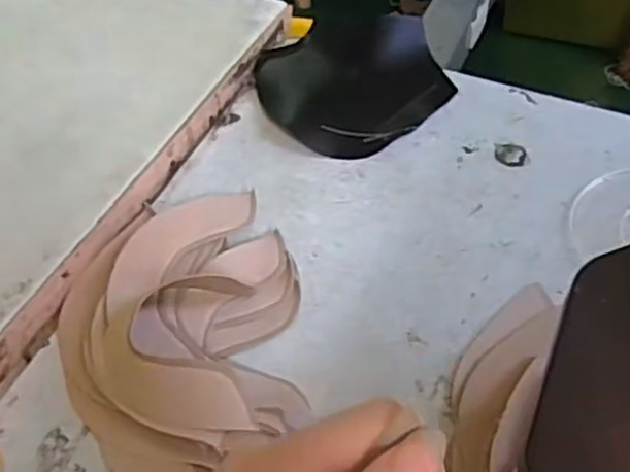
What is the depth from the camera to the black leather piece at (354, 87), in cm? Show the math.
Edges: (266, 115), (421, 21)
Actual span parallel to the image plane ≈ 17.4 cm
Span in the image = sqrt((421 - 266)^2 + (115 - 21)^2) = 181 px
Focal length ≈ 740 px
Depth = focal length * actual span / span in the image = 740 * 17.4 / 181 = 71.1 cm
